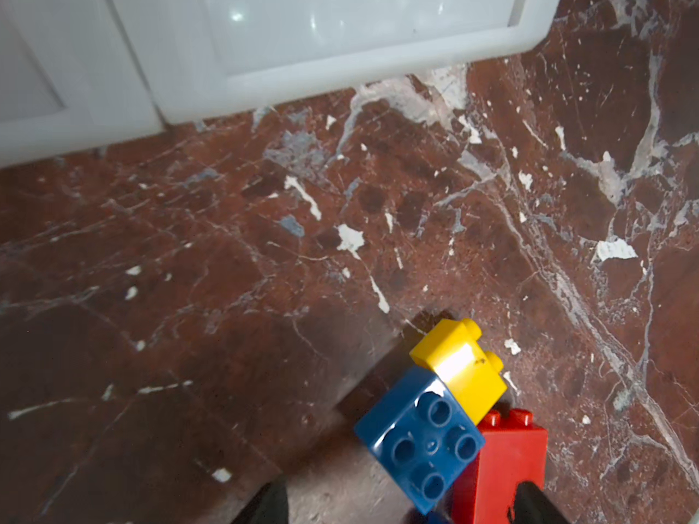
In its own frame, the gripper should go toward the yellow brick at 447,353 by 0.7 inches right and 0.5 inches up.
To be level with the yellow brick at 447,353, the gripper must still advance 1.7 inches.
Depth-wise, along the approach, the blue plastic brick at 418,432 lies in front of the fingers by 1.0 inches.
